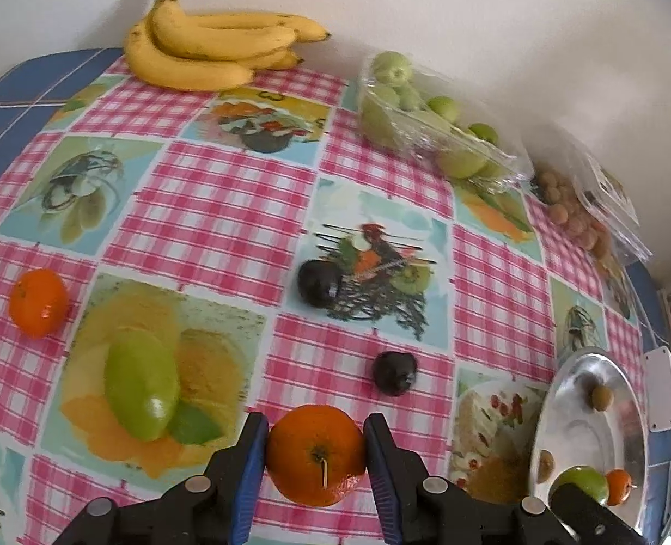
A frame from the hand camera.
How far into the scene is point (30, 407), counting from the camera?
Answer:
about 121 mm
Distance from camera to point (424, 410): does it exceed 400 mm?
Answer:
no
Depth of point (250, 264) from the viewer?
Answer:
about 209 mm
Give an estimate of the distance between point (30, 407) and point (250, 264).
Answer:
about 169 mm
